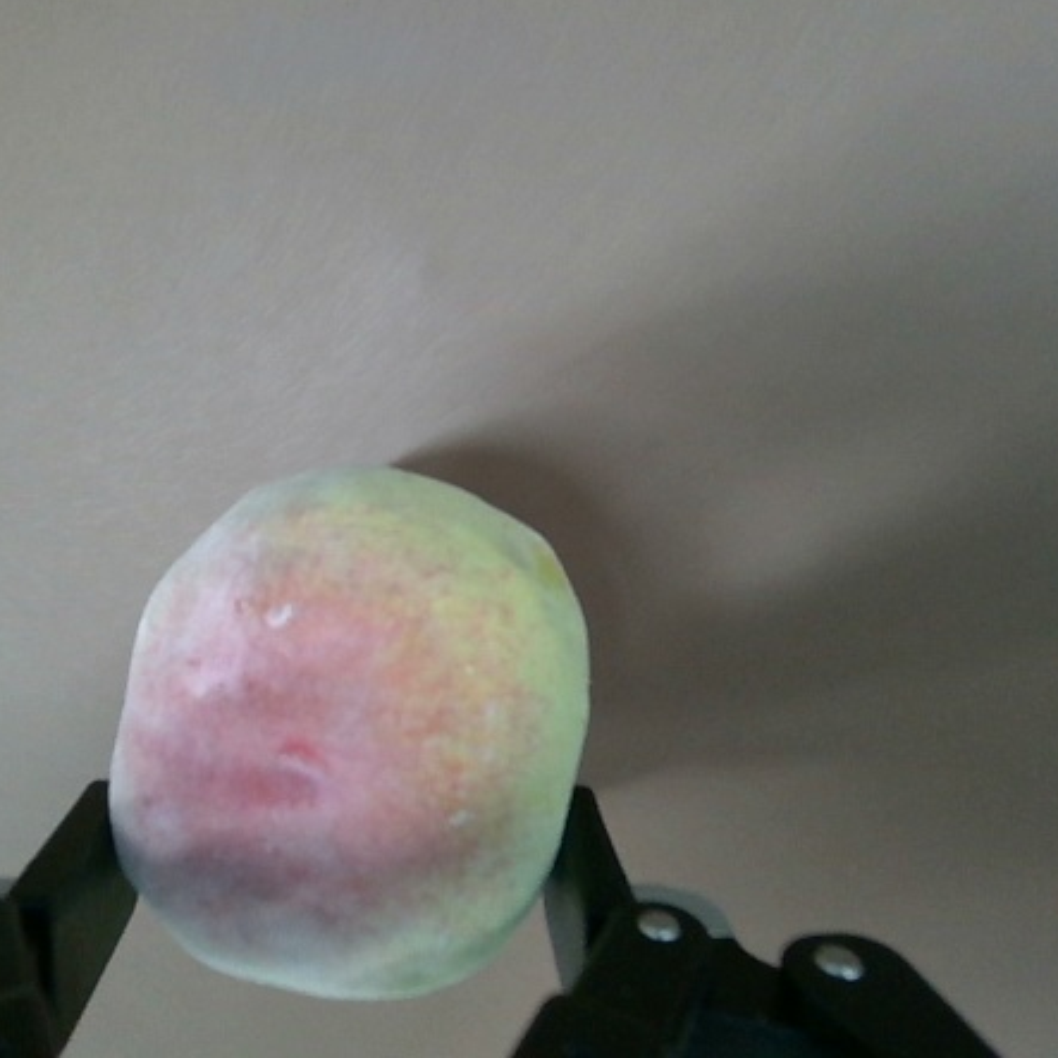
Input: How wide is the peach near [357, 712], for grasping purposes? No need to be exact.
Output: 7cm
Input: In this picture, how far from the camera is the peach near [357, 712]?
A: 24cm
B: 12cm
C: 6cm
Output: B
